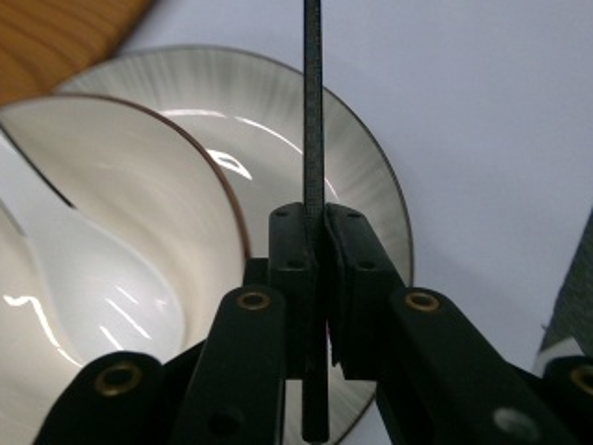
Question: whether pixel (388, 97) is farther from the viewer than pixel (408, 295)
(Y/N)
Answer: Y.

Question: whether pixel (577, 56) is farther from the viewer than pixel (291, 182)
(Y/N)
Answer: Y.

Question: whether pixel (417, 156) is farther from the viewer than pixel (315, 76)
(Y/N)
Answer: Y.

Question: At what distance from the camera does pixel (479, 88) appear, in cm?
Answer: About 21 cm.

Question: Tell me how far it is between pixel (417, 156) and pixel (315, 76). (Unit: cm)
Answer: About 11 cm.

